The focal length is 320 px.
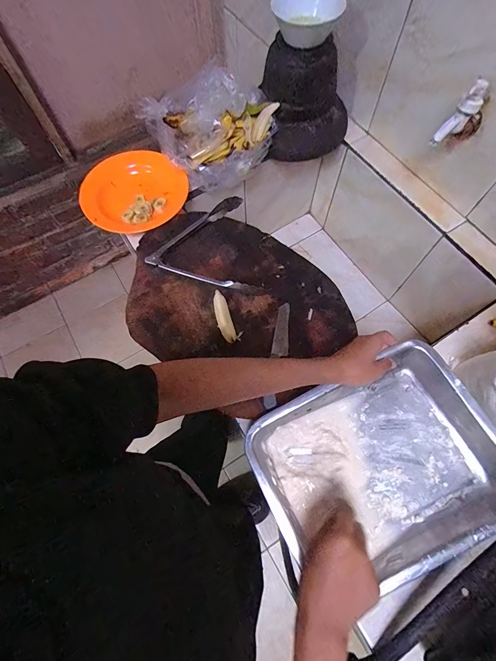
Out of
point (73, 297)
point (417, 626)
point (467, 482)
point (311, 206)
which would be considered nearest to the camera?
point (417, 626)

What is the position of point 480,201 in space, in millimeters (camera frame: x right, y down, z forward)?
(430, -239, 587)

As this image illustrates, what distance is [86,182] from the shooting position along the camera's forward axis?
64.7 cm

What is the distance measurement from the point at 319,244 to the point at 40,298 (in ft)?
4.097

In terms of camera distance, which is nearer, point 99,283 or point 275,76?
point 275,76

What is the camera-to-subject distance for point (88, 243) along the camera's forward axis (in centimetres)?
135.2

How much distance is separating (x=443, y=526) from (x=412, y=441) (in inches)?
4.09

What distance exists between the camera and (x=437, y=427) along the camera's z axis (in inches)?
17.65

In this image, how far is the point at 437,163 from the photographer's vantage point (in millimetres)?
628

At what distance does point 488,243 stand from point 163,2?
981 mm

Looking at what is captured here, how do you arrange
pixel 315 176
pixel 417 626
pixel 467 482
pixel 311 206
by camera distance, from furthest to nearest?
pixel 311 206 > pixel 315 176 > pixel 467 482 > pixel 417 626

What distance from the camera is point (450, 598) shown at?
0.371 m

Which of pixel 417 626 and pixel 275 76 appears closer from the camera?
pixel 417 626

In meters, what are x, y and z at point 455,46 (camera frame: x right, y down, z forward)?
(0.333, -0.457, 0.511)

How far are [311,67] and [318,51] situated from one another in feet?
0.081

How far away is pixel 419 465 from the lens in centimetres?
43.7

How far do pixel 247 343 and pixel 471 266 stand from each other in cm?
47.8

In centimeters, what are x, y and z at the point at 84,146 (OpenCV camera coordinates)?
(-53.5, -60.4, 104.2)

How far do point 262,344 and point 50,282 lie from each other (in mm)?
1282

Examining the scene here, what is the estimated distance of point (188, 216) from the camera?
612mm

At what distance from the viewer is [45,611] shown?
1.396 ft

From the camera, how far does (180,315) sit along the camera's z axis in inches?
20.96

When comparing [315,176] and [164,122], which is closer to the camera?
[164,122]
